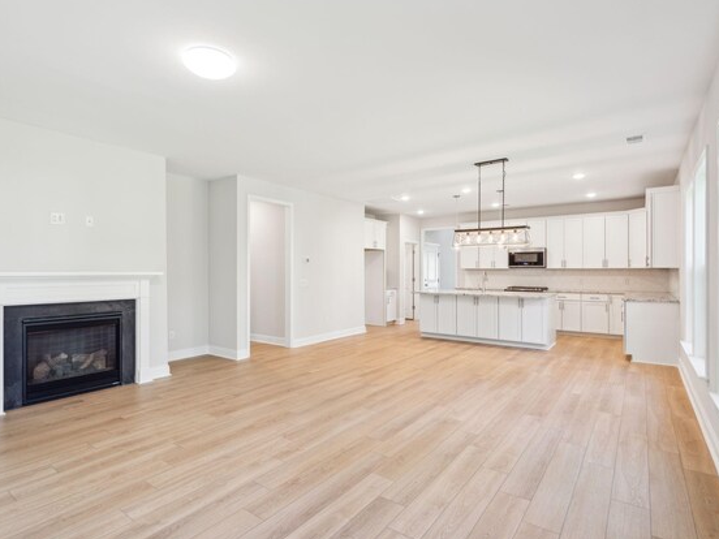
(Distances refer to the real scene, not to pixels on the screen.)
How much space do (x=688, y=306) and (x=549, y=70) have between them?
356 cm

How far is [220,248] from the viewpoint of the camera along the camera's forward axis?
6.01 meters

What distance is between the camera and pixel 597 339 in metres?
7.99

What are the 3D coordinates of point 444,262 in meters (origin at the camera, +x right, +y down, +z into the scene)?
(2.80, -0.24, 13.40)

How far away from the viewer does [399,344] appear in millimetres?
7187

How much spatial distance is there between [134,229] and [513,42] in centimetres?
428

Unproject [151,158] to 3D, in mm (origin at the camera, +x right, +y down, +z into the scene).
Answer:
(-2564, -1371, 4797)

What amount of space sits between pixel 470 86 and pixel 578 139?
2.01 meters

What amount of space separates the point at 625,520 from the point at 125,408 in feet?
13.1

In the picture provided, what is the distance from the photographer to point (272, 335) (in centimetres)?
715

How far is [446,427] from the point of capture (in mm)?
3386

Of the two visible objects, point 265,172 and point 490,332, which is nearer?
point 265,172

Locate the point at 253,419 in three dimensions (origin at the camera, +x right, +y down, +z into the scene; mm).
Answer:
(-946, 1332, 3485)

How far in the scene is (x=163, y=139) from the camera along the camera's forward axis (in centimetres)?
427

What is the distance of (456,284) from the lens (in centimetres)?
1000

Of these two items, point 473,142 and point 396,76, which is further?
point 473,142

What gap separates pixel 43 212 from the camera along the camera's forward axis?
3865 millimetres

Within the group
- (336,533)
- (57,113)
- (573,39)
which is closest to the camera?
(336,533)

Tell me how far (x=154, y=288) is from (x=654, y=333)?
681 centimetres

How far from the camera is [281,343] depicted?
22.9 feet

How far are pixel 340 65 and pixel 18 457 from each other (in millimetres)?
3586

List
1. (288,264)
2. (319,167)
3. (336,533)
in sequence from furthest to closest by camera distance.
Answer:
(288,264) > (319,167) > (336,533)
